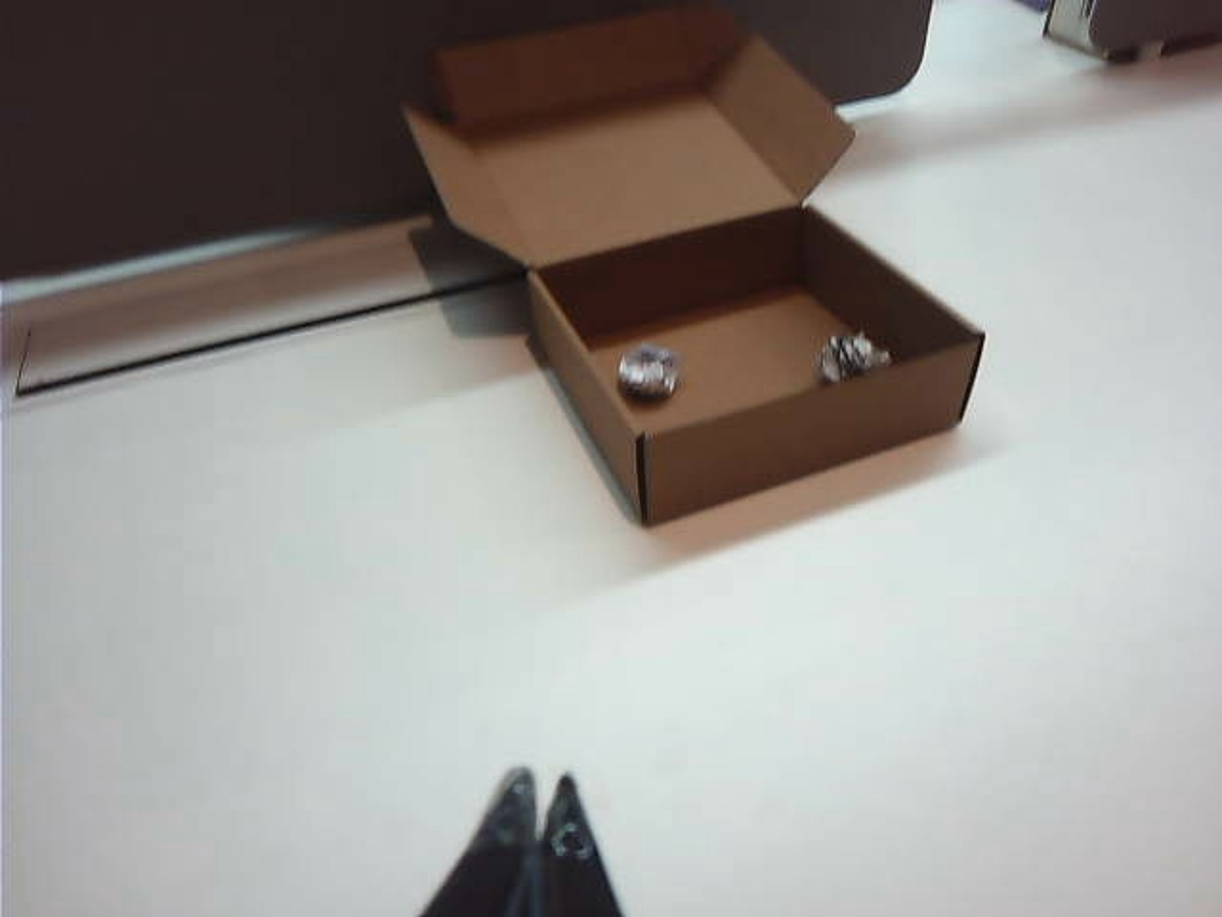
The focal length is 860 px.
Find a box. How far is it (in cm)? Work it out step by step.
Position in the image: (642, 153)
Endpoints: (538, 338), (848, 142)
Size in the image = √((848 - 538)² + (338 - 142)²) = 367 px
Physical size ≈ 25.2 cm
Depth = focal length · physical size / size in the image = 860 · 25.2 / 367 = 59.1 cm
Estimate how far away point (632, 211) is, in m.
0.598
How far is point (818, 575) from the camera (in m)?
0.431
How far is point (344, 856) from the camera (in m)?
0.339
